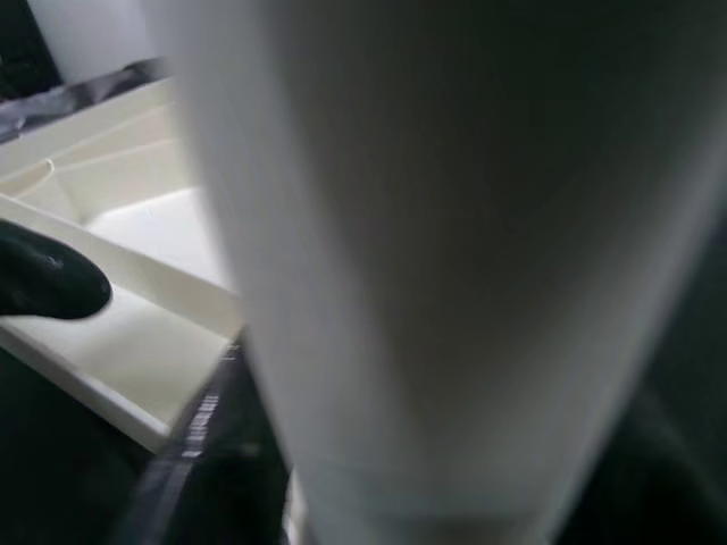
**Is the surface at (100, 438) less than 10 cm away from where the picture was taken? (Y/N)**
N

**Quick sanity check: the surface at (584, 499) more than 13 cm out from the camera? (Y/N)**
N

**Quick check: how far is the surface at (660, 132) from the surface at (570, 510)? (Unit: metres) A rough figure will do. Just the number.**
0.06

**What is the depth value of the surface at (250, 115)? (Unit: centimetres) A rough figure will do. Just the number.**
7

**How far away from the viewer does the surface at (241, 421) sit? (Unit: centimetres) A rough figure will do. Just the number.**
6

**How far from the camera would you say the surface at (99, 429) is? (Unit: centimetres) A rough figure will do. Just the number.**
16

